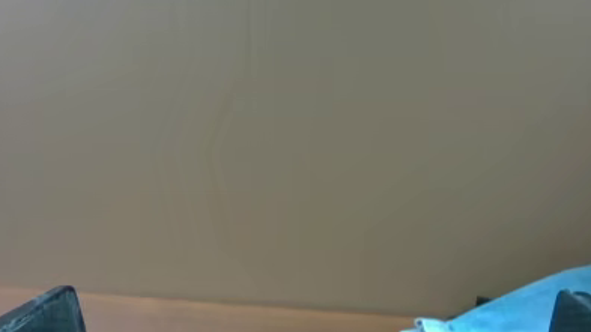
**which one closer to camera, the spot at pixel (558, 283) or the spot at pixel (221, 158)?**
The spot at pixel (558, 283) is the nearer one.

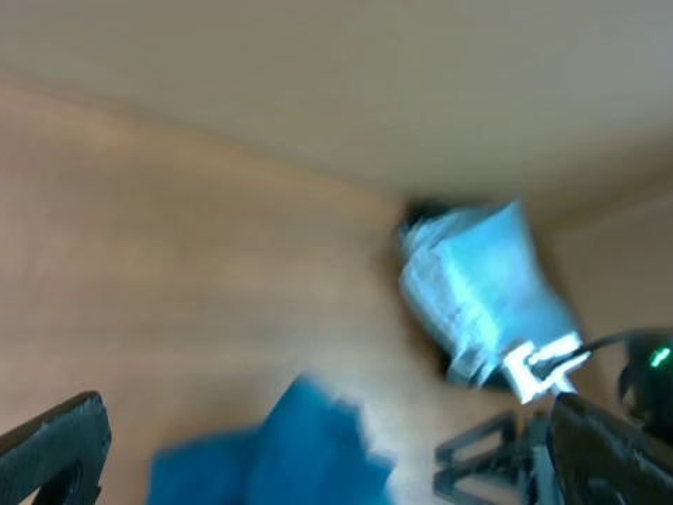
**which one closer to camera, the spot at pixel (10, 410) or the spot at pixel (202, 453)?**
The spot at pixel (10, 410) is the nearer one.

